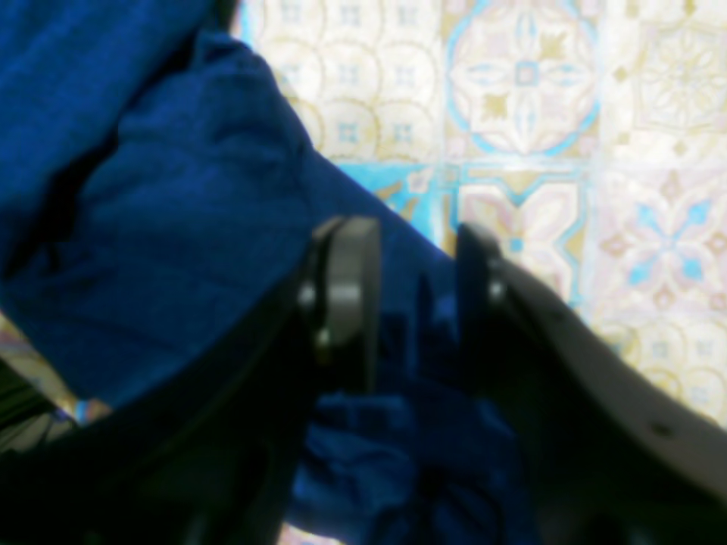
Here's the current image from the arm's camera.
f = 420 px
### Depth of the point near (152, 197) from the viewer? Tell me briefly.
I'd say 18.6 cm.

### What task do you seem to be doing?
Handling a piece of cloth, perhaps to fold or spread it.

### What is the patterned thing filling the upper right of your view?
It is a surface with a colourful, decorative tile pattern.

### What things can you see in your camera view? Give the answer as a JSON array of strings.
["dark blue cloth", "tile-patterned surface", "black gripper fingers"]

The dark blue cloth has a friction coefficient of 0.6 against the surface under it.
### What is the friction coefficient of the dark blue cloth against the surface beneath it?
The cloth's friction coefficient against that surface is 0.6.

